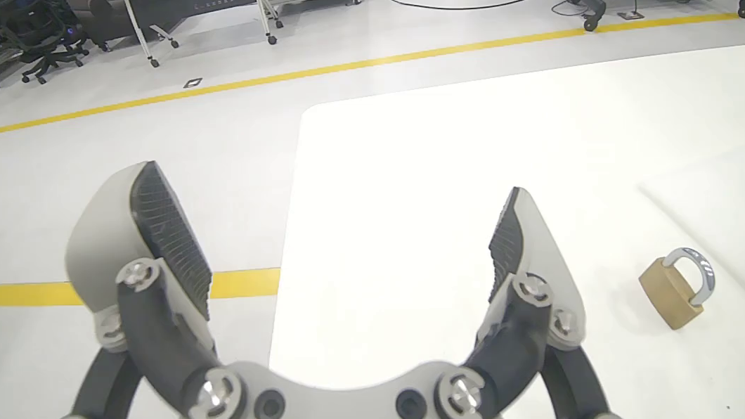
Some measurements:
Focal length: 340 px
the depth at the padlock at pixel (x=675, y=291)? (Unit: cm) 23.4 cm.
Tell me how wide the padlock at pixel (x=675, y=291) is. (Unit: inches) 2.0 in.
